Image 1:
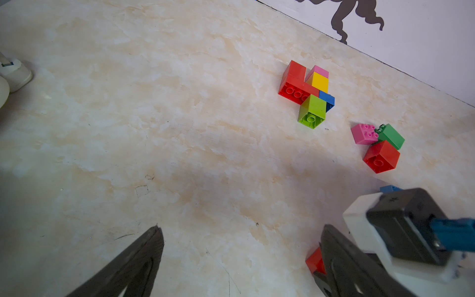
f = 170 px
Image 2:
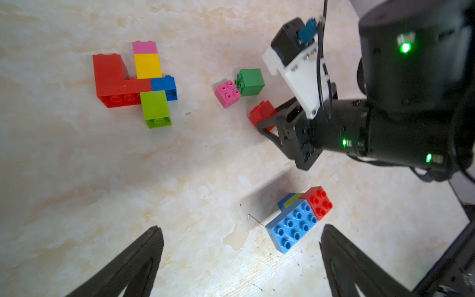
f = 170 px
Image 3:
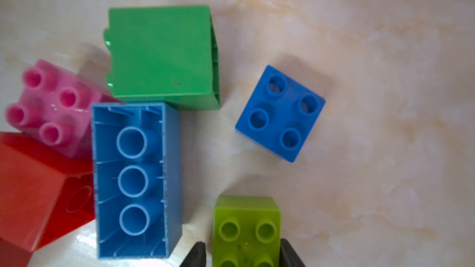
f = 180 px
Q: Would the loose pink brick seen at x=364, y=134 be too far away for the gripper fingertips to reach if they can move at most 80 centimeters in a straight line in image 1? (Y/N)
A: N
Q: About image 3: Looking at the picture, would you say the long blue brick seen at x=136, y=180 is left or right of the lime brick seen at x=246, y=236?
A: Left
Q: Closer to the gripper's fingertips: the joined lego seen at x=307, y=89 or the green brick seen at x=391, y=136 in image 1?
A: The joined lego
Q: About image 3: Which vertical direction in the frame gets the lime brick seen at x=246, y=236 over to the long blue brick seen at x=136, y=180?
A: Up
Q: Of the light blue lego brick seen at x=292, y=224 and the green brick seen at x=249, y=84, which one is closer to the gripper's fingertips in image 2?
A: The light blue lego brick
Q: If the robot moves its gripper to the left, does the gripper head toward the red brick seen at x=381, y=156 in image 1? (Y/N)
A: N
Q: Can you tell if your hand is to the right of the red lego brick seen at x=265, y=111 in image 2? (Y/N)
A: N
